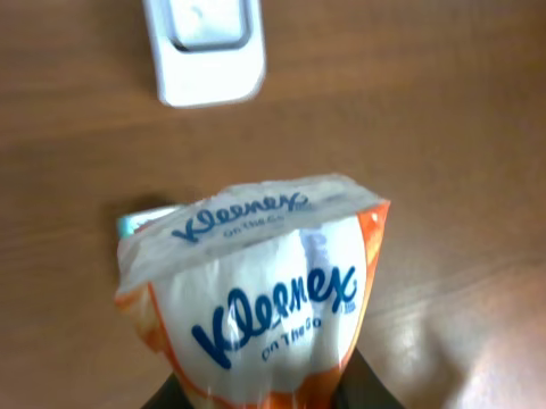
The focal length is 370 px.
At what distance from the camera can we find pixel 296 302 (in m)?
0.064

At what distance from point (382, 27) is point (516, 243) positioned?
0.331 meters

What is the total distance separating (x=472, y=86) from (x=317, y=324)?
52.3cm

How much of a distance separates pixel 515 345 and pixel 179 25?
537 millimetres

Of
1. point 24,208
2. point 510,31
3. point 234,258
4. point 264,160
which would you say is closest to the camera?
point 234,258

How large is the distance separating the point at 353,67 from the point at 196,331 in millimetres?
426

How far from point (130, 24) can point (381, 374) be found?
450 millimetres

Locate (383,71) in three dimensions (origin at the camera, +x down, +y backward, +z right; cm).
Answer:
(-16.1, -44.3, 13.4)

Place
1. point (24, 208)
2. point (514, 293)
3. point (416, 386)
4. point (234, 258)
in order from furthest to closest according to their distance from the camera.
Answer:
point (514, 293)
point (416, 386)
point (24, 208)
point (234, 258)

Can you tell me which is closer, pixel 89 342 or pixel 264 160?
pixel 89 342

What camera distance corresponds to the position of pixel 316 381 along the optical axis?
6.7 cm

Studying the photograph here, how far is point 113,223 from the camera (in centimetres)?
33.7

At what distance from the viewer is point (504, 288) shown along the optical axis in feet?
1.543

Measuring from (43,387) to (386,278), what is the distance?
1.139 feet

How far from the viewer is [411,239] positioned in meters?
0.433

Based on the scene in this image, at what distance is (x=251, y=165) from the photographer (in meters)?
0.382

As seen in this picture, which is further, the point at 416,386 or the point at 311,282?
the point at 416,386

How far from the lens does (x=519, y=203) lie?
19.32 inches

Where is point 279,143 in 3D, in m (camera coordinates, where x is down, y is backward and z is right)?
(-0.065, -0.394, 0.007)

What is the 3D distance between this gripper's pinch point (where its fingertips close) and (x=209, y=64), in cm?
27.4

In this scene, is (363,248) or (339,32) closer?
(363,248)

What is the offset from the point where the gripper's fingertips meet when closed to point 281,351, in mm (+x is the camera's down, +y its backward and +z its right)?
(-8, 32, 2)

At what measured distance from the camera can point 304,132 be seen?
40.4cm

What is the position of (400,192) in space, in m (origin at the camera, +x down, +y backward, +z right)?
(-0.014, -0.435, 0.151)

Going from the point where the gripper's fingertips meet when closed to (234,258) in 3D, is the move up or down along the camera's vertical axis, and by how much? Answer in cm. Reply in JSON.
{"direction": "up", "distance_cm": 2.5}

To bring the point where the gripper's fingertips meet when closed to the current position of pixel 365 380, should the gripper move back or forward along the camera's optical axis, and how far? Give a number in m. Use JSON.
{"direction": "back", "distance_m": 0.030}

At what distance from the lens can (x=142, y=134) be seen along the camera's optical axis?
352 millimetres
